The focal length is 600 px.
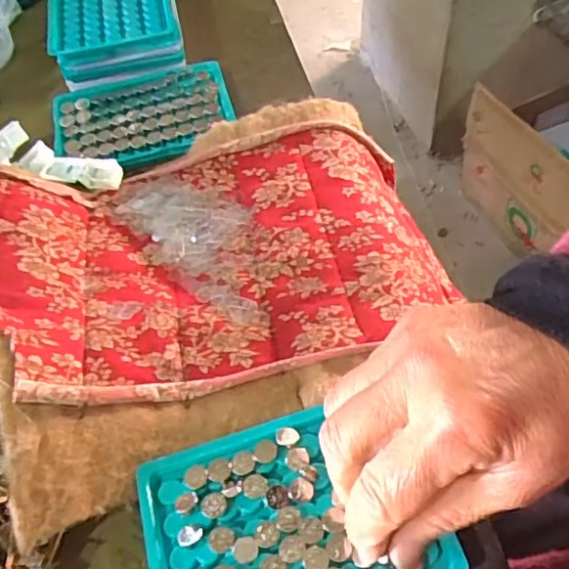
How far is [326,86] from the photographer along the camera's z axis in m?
1.553

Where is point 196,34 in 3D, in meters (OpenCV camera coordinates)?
(-0.076, -0.215, 0.525)

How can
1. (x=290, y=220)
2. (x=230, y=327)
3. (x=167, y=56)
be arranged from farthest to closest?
(x=167, y=56) > (x=290, y=220) > (x=230, y=327)

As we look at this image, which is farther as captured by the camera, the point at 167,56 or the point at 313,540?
the point at 167,56

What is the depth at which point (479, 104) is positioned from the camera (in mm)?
1139

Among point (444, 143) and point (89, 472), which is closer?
point (89, 472)

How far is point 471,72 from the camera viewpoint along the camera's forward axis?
1.294 meters

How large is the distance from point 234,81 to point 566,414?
38.9cm

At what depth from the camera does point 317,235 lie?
380 mm

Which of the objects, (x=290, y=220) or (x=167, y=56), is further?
(x=167, y=56)

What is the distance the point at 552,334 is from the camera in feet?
0.717

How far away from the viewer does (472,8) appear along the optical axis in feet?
3.834

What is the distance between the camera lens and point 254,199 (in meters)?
0.404

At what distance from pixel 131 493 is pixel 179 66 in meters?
0.341

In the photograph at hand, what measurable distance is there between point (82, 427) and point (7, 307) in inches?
3.43

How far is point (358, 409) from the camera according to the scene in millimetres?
230

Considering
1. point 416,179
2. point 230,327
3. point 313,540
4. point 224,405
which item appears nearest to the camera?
point 313,540

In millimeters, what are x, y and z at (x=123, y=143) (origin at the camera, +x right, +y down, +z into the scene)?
(-117, -103, 444)

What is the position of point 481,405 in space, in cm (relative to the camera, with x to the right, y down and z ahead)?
(6.7, 4.1, 19.9)

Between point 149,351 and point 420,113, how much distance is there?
1215 millimetres

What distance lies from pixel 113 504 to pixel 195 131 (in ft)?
0.877

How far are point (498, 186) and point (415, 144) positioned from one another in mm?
339

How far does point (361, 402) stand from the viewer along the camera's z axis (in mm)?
232
